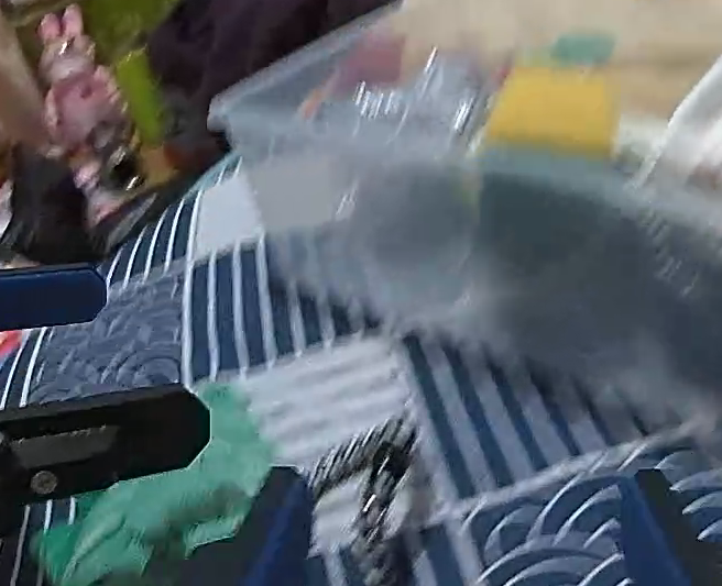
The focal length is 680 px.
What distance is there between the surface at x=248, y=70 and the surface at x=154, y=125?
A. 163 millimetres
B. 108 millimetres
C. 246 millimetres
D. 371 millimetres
D
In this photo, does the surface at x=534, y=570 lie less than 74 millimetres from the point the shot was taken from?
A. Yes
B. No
B
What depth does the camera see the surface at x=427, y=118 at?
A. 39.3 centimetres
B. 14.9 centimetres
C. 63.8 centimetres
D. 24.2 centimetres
D
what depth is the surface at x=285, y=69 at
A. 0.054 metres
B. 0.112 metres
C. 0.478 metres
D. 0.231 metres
D
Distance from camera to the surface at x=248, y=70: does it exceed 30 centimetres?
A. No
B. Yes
B
